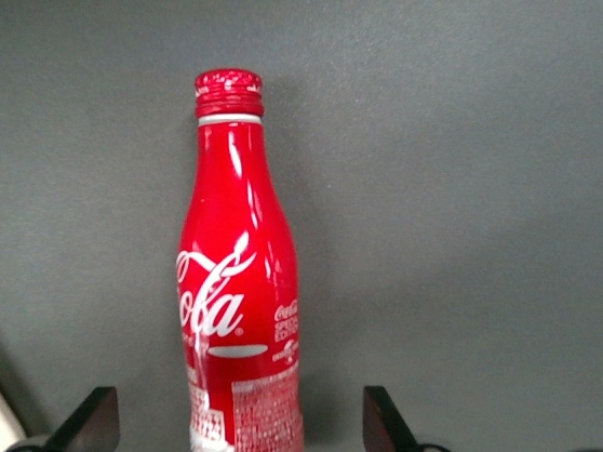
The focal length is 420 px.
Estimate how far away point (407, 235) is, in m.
0.205
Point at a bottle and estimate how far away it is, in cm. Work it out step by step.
Location: (237, 271)
Edge pixels: (178, 292), (296, 288)
Apparent span = sqrt((296 - 178)**2 + (292 - 288)**2) = 118 px
True span ~ 4.8 cm
Depth = focal length * true span / apparent span = 420 * 4.8 / 118 = 17.1 cm
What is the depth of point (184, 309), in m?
0.169
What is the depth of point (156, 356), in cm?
21.3
